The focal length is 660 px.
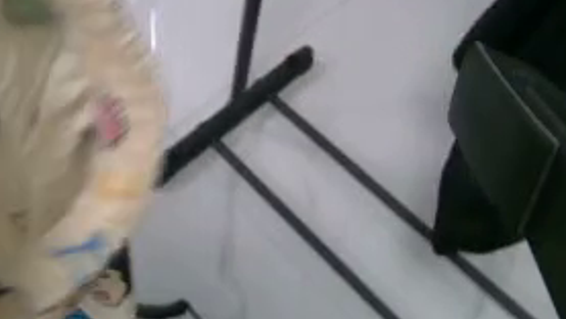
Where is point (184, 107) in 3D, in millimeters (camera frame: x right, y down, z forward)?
(-185, -98, 1227)

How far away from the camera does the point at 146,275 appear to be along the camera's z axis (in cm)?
107.8

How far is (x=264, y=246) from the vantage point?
113.8cm

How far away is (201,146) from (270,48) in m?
0.27

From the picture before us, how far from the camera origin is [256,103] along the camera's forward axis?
1.23 m

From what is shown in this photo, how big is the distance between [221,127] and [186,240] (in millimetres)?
212

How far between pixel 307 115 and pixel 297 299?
0.34 metres

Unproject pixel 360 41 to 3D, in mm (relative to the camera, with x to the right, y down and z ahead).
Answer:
(149, -239, 1360)

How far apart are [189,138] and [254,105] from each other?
14.3 cm

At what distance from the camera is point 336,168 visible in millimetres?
1223

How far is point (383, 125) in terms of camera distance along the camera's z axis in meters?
1.28

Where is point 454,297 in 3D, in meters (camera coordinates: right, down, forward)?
(0.264, 0.215, 1.157)

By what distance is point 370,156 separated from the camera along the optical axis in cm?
125.3

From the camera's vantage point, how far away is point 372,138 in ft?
4.16

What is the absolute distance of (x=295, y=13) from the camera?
4.489ft

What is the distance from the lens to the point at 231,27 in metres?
1.33
